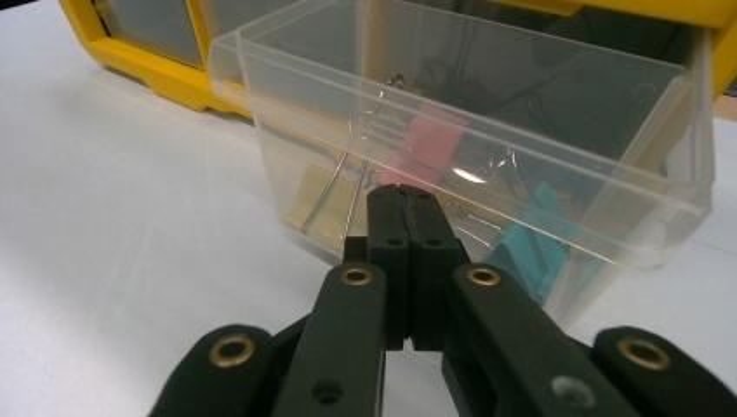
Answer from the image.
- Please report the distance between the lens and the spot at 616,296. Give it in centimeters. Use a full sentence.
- The spot at 616,296 appears at a camera distance of 17.2 cm.
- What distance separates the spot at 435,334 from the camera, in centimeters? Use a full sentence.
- From the lens, the spot at 435,334 is about 8.1 cm away.
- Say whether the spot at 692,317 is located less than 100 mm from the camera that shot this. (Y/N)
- N
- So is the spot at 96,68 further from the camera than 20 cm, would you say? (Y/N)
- Y
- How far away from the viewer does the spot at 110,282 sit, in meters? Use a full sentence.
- From the viewpoint of this photo, the spot at 110,282 is 0.170 m away.
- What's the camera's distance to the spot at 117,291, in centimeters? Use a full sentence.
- In this image, the depth of the spot at 117,291 is roughly 16.7 cm.
